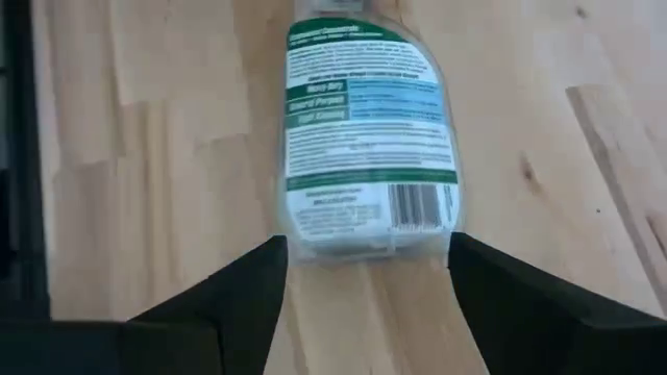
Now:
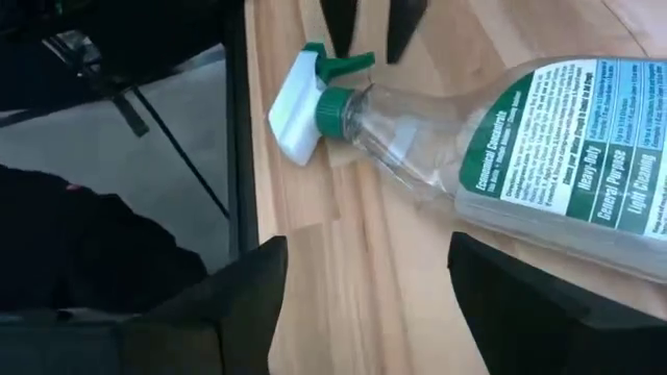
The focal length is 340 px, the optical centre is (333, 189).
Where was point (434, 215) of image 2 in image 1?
[209, 159]
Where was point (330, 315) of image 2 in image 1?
[108, 243]
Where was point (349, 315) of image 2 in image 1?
[124, 242]
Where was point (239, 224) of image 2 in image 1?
[20, 158]
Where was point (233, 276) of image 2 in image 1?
on the gripper
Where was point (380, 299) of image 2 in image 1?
[153, 229]
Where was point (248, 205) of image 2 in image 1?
[31, 140]
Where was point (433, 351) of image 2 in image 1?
[190, 269]
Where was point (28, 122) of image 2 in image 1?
out of view
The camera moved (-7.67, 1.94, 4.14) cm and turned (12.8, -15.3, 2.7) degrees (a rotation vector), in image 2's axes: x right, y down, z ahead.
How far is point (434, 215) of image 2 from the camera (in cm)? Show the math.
In image 1: (209, 159)
Lens distortion: small
With the camera's turn undone = (209, 159) rotated by (-12.8, 15.3, -2.7) degrees = (305, 239)
Parallax in x = 305 - 434 = -129 px
Pixels from centre = 305 - 333 = -28 px
Depth = (focal length * move right - pixels from centre * move ahead) / parallax = (340 * (-7.67) - (-28) * 4.14) / (-129) = (-2607.8 - (-115.92)) / (-129) = -2491.88 / (-129) = 19.3 cm
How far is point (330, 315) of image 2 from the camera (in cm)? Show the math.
In image 1: (108, 243)
Lens distortion: small
With the camera's turn undone = (108, 243) rotated by (-12.8, 15.3, -2.7) degrees = (216, 321)
Parallax in x = 216 - 330 = -114 px
Pixels from centre = 216 - 333 = -117 px
Depth = (focal length * move right - pixels from centre * move ahead) / parallax = (340 * (-7.67) - (-117) * 4.14) / (-114) = (-2607.8 - (-484.38)) / (-114) = -2123.42 / (-114) = 18.6 cm
